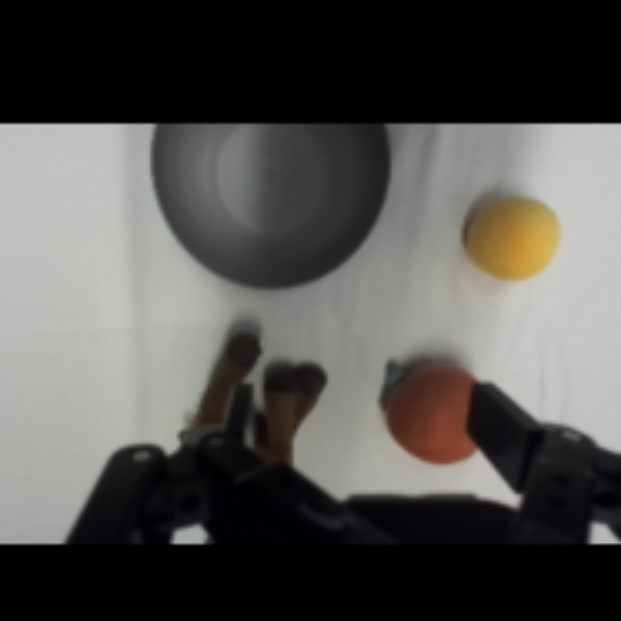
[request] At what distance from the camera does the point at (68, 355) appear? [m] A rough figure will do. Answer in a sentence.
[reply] From where the picture was taken, the point at (68, 355) is about 0.39m away.
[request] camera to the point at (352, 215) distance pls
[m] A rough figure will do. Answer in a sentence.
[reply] The camera sees the point at (352, 215) at a depth of 0.36m.
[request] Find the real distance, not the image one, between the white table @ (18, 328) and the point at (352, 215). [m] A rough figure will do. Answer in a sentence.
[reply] The real-world distance between the white table @ (18, 328) and the point at (352, 215) is approximately 0.33m.
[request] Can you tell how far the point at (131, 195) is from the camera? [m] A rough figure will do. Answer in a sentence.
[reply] By my estimate, the point at (131, 195) is 0.36m from the camera.
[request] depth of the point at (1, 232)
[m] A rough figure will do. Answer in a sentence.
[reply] Relative to the camera, the point at (1, 232) sits at a depth of 0.36m.
